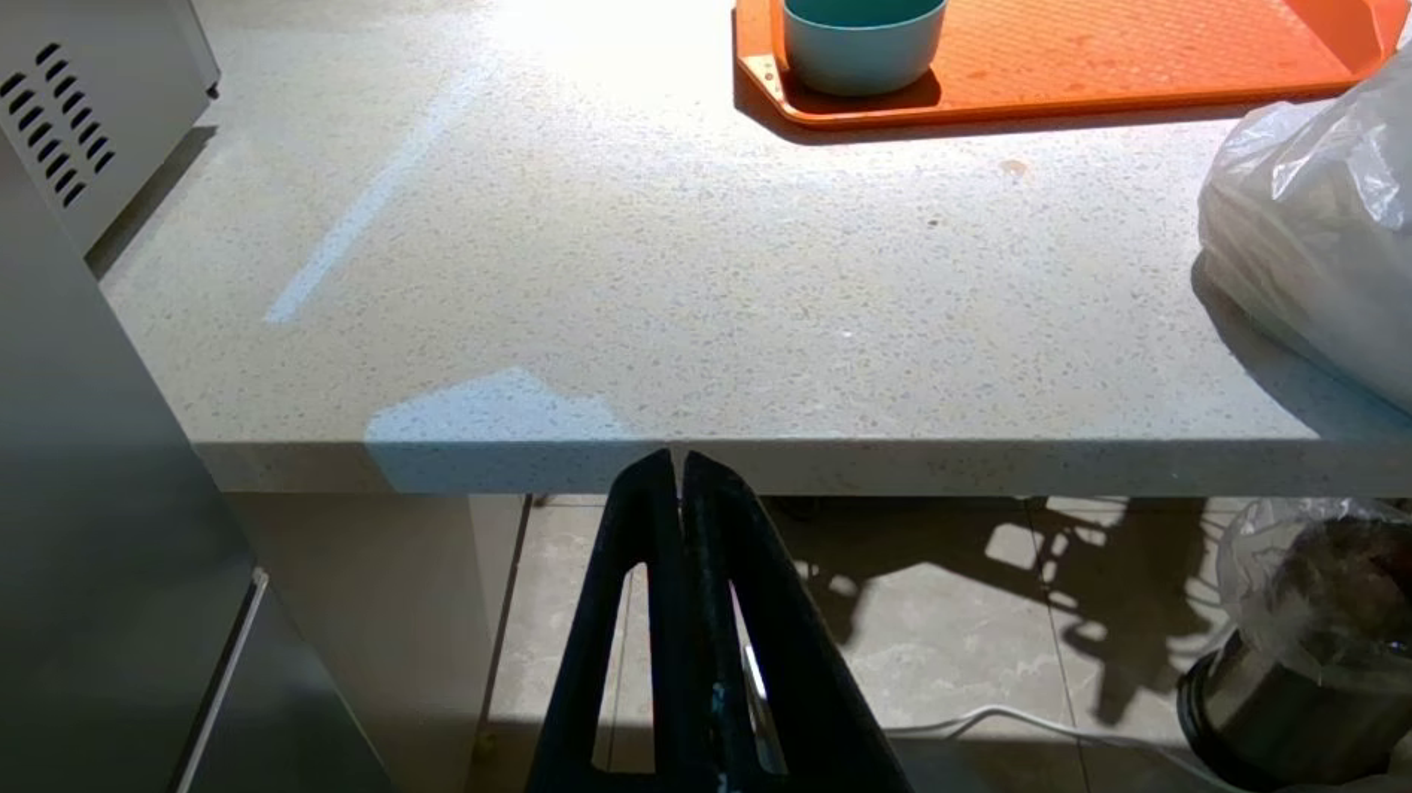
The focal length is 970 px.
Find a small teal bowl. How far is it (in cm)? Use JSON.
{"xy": [874, 45], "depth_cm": 61.9}
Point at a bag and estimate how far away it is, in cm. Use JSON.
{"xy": [1372, 228], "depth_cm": 39.2}
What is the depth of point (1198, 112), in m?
0.600
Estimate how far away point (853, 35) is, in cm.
61.6
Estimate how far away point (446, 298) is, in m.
0.560
